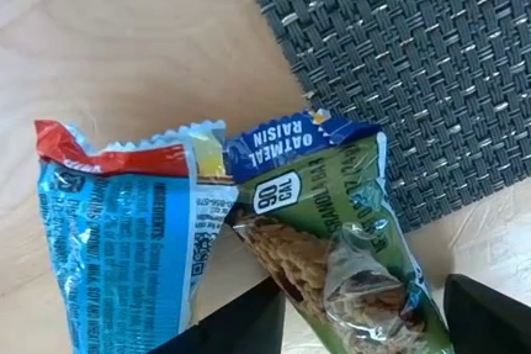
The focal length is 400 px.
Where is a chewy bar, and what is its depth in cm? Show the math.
Pixel: (134, 205)
Endpoints: (48, 246), (208, 243)
Size in the image = √((208 − 48)² + (246 − 243)²) = 160 px
Physical size ≈ 2.9 cm
Depth = focal length × physical size ÷ size in the image = 400 × 2.9 ÷ 160 = 7.2 cm
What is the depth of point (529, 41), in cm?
8.3
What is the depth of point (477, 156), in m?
0.09
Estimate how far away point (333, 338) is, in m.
0.09
